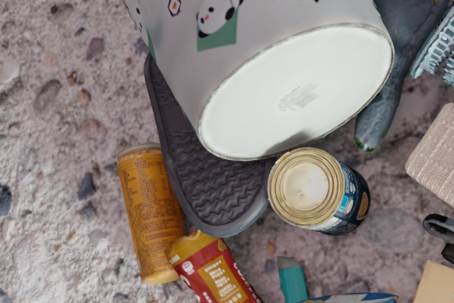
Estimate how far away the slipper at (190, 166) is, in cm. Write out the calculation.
Opposite edges: (148, 56), (237, 234)
Physical size parallel to the image plane ≈ 21.2 cm
Size in the image = √((237 - 148)² + (234 - 56)²) = 199 px
Focal length ≈ 720 px
Distance = focal length · physical size / size in the image = 720 · 21.2 / 199 = 76.7 cm
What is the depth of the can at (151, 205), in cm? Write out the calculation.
Opposite edges: (140, 145), (169, 282)
Physical size parallel to the image plane ≈ 15.1 cm
Size in the image = √((169 - 140)² + (282 - 145)²) = 140 px
Distance = focal length · physical size / size in the image = 720 · 15.1 / 140 = 77.7 cm
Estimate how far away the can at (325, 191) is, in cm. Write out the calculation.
Opposite edges: (266, 189), (369, 190)
Physical size parallel to the image plane ≈ 10.0 cm
Size in the image = √((369 - 266)² + (190 - 189)²) = 103 px
Distance = focal length · physical size / size in the image = 720 · 10.0 / 103 = 69.9 cm
